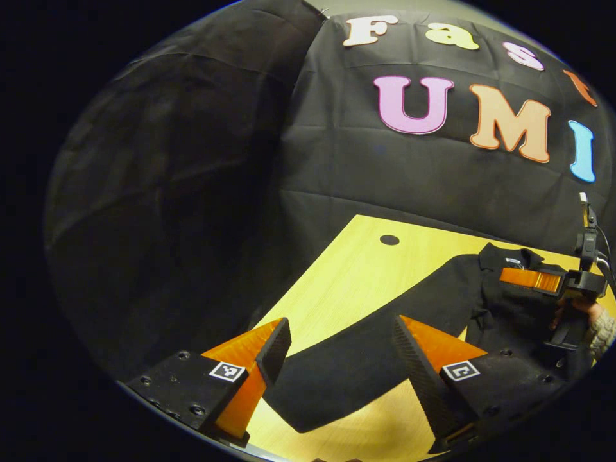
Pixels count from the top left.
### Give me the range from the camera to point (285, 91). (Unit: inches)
26.6 inches

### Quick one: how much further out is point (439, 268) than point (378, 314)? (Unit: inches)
2.7 inches

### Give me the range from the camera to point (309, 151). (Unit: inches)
31.6 inches

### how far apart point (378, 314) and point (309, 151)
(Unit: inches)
29.8 inches

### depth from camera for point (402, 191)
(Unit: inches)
26.9 inches

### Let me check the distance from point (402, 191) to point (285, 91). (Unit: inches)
27.3 inches

